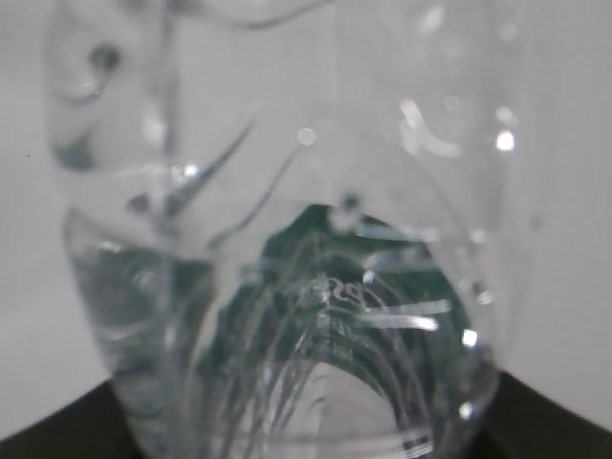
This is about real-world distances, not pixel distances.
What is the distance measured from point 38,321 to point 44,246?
1.53 inches

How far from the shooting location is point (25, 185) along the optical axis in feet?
0.73

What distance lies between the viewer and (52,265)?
0.24m

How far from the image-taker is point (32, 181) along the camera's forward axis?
0.23 meters

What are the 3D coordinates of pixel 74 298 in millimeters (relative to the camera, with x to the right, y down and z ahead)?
(-130, 48, 264)

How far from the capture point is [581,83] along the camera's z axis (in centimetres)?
37.3

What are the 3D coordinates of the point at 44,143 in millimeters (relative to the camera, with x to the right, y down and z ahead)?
(-130, -34, 233)

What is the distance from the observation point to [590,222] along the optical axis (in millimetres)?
366

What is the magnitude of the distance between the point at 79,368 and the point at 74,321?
0.108 feet

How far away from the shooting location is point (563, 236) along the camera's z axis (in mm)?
367

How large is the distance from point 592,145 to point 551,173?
0.04 m

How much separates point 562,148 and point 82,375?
0.37 meters

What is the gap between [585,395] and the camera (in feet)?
1.21

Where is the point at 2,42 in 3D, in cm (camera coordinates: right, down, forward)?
(-12.9, -7.1, 19.9)

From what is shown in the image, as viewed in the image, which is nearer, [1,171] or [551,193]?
[1,171]

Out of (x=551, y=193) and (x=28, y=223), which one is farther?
(x=551, y=193)

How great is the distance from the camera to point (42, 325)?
24.4 cm

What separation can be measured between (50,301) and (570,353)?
1.193ft

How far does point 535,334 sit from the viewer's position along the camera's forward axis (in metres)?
0.36

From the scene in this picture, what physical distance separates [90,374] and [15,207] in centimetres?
12.3
